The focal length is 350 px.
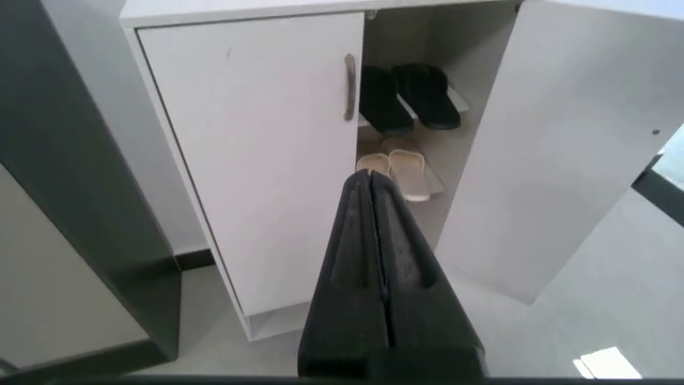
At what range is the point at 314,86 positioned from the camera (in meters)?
0.411

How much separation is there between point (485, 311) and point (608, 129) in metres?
0.545

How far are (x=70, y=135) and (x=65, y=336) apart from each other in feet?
1.154

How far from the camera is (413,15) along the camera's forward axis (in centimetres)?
64.2

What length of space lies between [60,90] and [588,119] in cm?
73.5

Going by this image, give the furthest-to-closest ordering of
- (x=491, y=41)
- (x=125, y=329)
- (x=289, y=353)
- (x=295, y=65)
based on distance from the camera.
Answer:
(x=289, y=353)
(x=125, y=329)
(x=491, y=41)
(x=295, y=65)

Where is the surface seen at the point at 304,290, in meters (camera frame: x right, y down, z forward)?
(-0.076, 0.186, 0.700)

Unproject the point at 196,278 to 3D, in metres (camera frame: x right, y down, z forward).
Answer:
(-0.381, 0.211, 0.908)

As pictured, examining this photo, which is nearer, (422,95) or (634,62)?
(634,62)

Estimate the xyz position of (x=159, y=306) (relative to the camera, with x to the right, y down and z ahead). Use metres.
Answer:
(-0.380, 0.226, 0.722)

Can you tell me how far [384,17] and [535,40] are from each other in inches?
11.32

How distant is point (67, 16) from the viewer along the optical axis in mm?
502

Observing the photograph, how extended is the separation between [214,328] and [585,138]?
0.818 meters

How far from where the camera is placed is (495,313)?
860mm

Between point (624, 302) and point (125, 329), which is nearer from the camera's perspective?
point (125, 329)

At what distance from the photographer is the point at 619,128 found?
0.460 metres

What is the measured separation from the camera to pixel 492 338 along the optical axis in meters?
0.818

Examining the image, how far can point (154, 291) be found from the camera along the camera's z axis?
2.315ft

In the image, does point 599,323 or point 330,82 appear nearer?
point 330,82

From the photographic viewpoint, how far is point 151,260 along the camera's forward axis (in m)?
0.725

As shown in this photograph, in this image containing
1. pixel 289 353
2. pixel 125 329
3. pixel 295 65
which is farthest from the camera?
pixel 289 353

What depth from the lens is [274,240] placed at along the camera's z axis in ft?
1.884

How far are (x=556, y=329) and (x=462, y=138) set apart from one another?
1.900 ft
